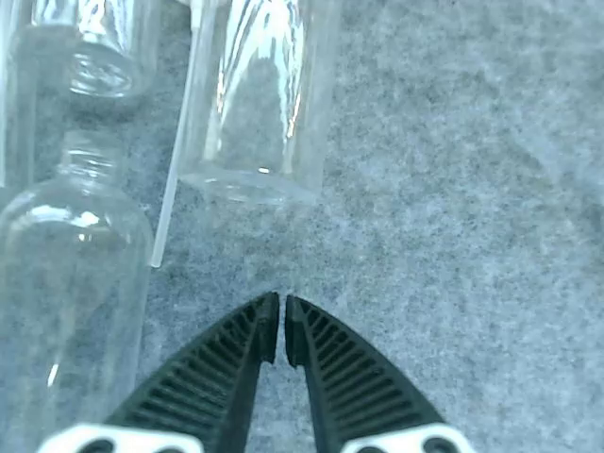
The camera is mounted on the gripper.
Operator: camera to pixel (343, 255) longer than camera to pixel (329, 339)? Yes or no?
Robot: yes
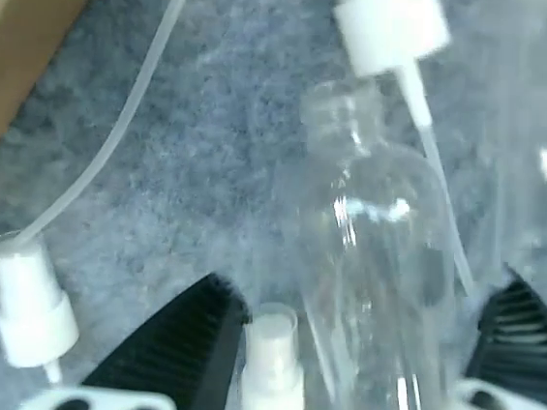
Operator: camera to pixel (494, 224) longer than camera to pixel (147, 363)? Yes or no?
Robot: yes
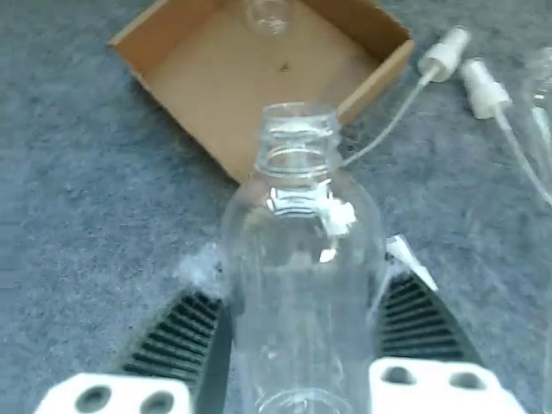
Operator: camera to pixel (261, 38) longer than camera to pixel (542, 311)? Yes or no?
Robot: yes
